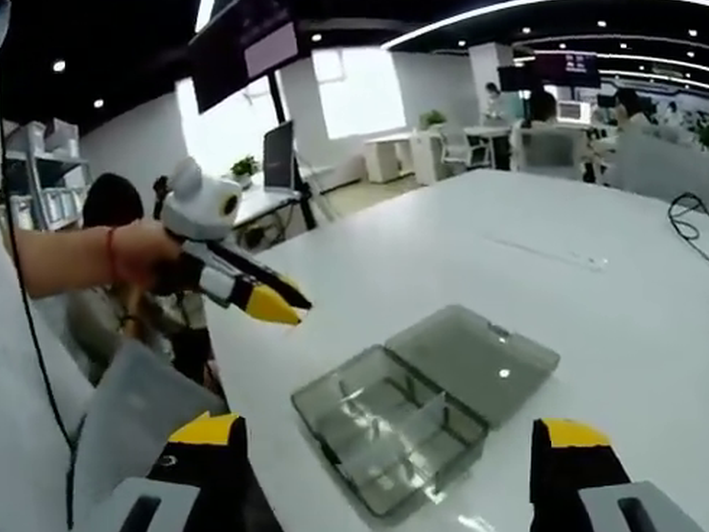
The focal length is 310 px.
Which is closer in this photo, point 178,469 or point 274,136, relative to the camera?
point 178,469

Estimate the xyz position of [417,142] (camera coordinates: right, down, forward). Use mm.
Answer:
(812, -1689, 3856)

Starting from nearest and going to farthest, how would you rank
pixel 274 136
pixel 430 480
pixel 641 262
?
pixel 430 480 < pixel 641 262 < pixel 274 136

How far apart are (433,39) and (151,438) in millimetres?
6632

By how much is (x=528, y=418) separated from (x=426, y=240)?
0.470 meters

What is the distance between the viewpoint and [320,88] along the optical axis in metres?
4.544

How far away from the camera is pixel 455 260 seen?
54.5 cm

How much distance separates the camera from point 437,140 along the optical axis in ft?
11.885

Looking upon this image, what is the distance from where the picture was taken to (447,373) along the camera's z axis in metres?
0.286

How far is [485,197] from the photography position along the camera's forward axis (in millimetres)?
855

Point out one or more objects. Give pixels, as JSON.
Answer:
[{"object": "box", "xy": [389, 431]}]

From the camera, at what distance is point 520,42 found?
164.39 inches

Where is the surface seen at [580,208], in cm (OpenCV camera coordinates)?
(58.7, -16.3, 63.6)

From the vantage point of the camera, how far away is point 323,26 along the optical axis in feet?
12.423

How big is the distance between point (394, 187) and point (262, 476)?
4543 mm

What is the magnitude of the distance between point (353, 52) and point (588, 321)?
228.07 inches

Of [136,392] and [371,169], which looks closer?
[136,392]

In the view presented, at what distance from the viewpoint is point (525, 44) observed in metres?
4.119
